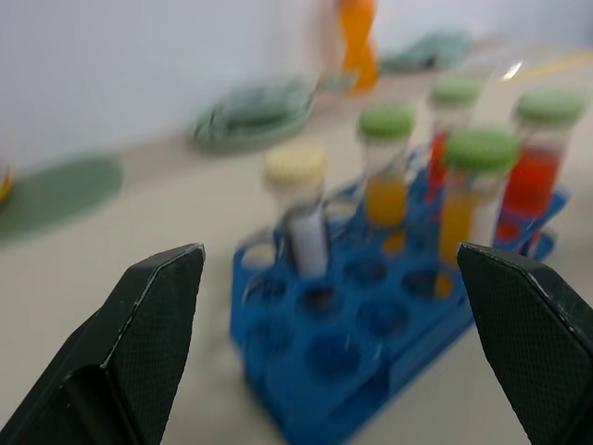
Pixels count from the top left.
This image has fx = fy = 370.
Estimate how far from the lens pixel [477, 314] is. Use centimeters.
9.2
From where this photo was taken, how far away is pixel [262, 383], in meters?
0.183
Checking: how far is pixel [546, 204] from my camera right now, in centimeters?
24.1
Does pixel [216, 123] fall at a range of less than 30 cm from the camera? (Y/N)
N.
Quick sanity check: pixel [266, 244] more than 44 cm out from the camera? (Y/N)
N.
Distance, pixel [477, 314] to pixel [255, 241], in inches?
7.7
